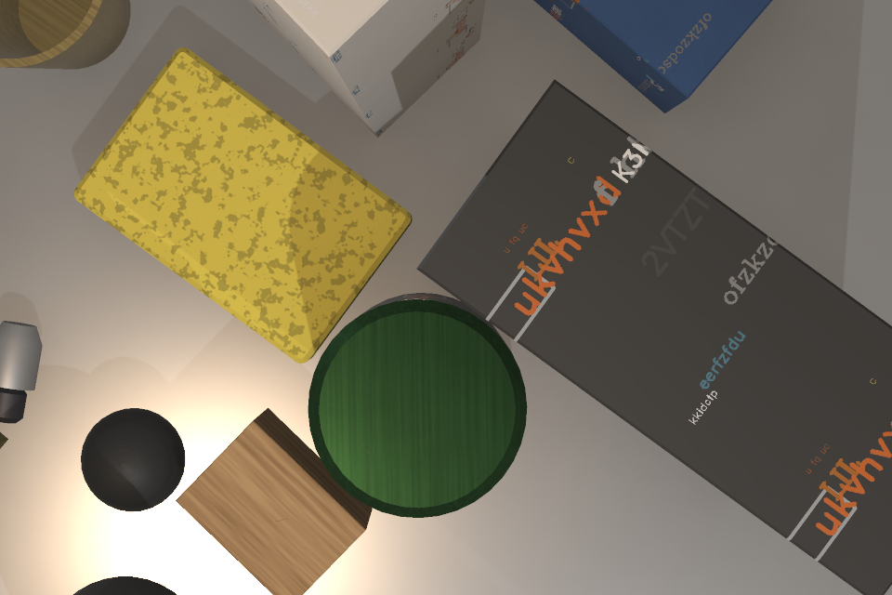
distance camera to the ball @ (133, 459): 66.9 centimetres.
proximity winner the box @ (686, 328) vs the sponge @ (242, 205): The box.
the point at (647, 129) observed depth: 70.6 centimetres.
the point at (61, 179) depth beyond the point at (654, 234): 22.2 centimetres.
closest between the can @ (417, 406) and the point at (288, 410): The can @ (417, 406).
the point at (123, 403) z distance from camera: 70.9 centimetres.
